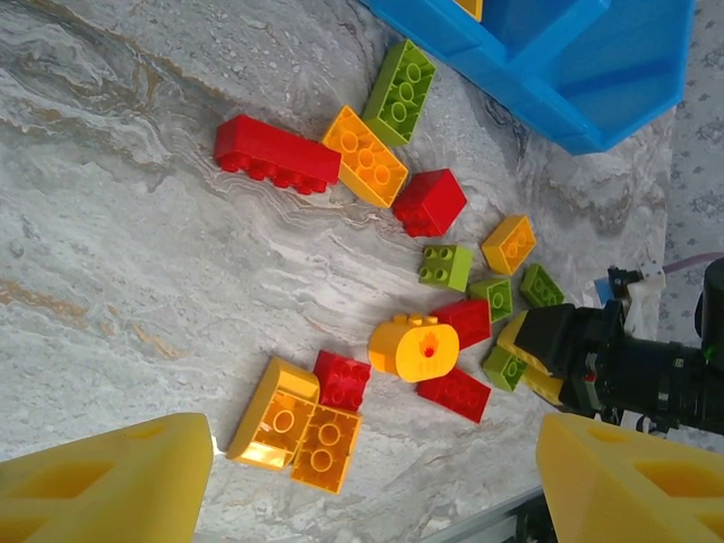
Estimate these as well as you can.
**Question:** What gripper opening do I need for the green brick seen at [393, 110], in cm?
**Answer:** Close to 3.7 centimeters.

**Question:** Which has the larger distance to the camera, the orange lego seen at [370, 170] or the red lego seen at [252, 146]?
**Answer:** The orange lego, I'd say.

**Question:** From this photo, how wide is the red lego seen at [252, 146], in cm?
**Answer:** roughly 2.7 centimeters

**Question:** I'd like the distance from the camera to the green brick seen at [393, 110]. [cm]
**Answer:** About 30.3 centimeters.

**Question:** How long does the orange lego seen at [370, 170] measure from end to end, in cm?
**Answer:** I'd guess 6.2 centimeters.

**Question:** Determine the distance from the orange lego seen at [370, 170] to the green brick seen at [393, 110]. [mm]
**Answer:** Approximately 49 millimeters.

